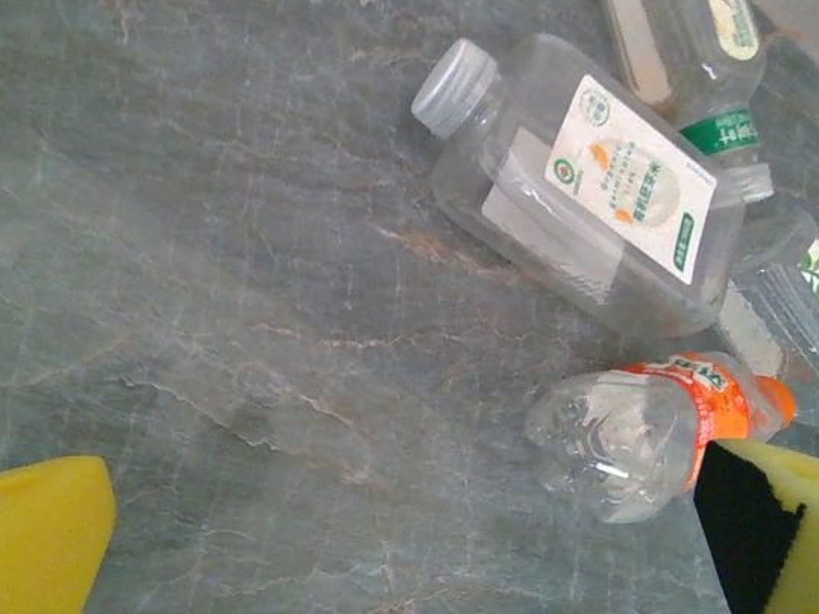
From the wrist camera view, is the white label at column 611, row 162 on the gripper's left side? nope
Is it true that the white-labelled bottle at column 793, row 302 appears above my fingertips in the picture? yep
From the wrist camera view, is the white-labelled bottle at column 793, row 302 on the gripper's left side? nope
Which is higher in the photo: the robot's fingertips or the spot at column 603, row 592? the robot's fingertips
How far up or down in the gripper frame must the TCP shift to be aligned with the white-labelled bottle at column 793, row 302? down 7.7 cm
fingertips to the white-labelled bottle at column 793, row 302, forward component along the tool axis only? 18.4 cm
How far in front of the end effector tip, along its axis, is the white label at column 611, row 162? 18.3 cm
